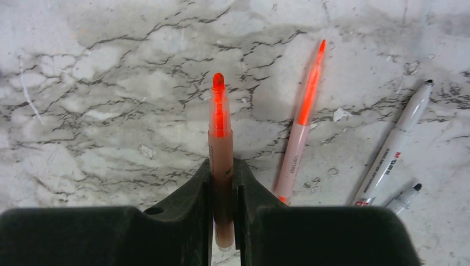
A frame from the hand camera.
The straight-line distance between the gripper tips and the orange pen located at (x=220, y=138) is 47 millimetres.
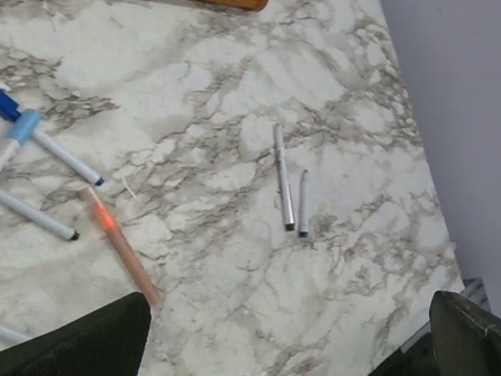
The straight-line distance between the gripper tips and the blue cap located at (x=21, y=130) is 308 millimetres.
